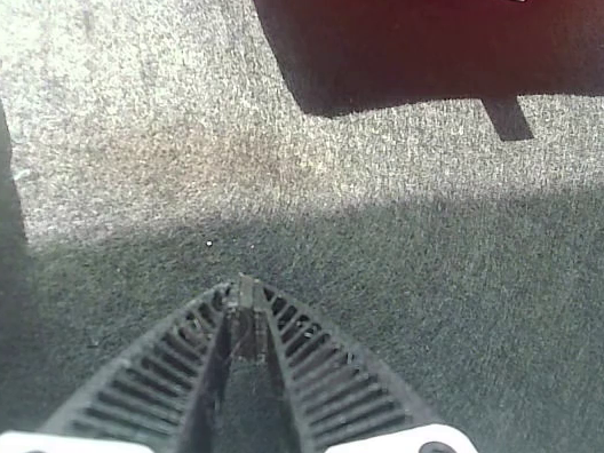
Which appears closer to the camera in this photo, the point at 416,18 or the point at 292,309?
the point at 292,309

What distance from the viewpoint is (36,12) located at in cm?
14.6

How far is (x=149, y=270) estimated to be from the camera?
0.147 meters

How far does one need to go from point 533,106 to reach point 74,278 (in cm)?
16.6

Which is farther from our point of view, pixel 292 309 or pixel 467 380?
pixel 467 380

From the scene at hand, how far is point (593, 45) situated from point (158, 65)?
0.166m

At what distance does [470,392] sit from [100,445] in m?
0.130

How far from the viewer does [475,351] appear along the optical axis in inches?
6.88

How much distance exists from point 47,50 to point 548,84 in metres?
0.173

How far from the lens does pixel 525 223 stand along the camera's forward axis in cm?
18.7

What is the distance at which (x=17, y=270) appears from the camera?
0.449 feet

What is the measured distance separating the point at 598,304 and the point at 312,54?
13.3cm

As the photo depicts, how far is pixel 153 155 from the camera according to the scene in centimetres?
15.1

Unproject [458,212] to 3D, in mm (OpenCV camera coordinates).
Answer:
(53, -5, 179)

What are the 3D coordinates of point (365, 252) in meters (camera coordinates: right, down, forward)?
(0.020, 0.008, 0.168)

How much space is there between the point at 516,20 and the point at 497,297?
4.08 inches

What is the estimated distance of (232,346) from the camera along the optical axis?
12.3 cm

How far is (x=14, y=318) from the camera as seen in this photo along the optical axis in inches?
5.33

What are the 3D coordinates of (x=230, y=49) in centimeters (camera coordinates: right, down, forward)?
(-2.3, -5.6, 16.2)

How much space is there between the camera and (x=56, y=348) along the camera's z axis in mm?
138

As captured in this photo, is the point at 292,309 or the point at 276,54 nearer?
the point at 292,309
